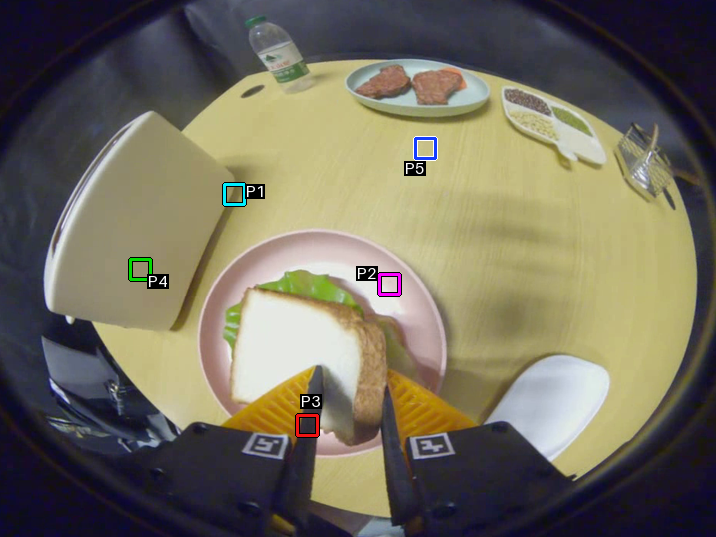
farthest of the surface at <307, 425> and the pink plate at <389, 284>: The pink plate at <389, 284>
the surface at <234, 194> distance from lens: 11 in
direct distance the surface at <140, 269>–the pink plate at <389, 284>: 9 in
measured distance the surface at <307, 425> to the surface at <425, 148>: 12 in
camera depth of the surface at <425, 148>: 10 in
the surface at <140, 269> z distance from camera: 7 in
